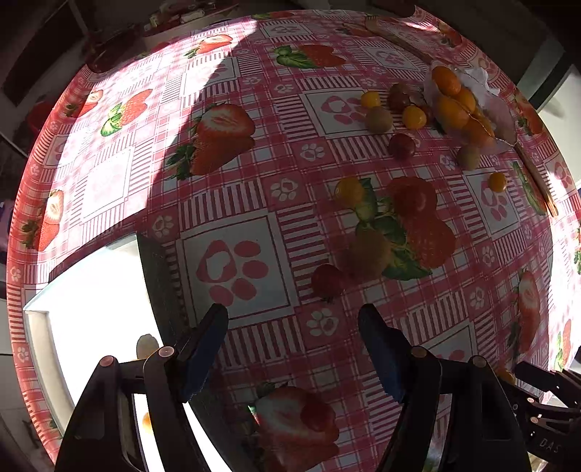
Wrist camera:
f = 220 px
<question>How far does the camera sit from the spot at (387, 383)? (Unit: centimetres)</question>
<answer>Approx. 7.0 cm.</answer>
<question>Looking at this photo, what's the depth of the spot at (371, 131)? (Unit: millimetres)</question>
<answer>Approx. 167 mm.</answer>
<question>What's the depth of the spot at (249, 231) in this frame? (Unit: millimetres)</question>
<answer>Approx. 148 mm.</answer>
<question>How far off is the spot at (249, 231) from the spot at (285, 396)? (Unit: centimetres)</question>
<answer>Approx. 11.2 cm.</answer>
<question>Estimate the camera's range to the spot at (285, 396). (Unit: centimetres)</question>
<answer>Approx. 12.0 cm.</answer>
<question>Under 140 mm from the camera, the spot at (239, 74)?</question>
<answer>No.</answer>
